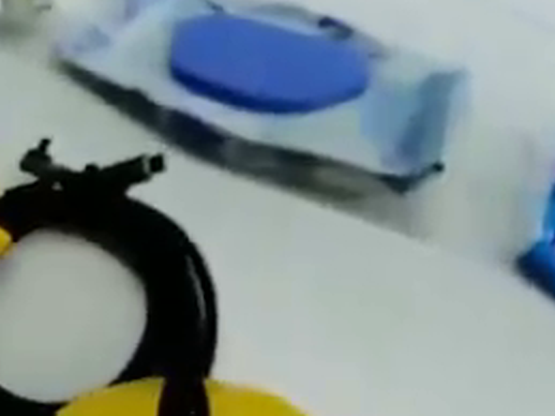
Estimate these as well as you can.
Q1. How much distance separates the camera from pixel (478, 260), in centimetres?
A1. 16.5

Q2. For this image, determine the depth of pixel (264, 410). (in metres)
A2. 0.091

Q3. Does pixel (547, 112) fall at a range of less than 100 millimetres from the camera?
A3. no

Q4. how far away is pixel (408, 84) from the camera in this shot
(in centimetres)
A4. 21.4

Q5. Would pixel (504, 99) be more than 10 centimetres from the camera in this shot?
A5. yes

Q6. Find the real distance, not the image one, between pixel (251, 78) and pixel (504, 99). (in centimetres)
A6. 14.7

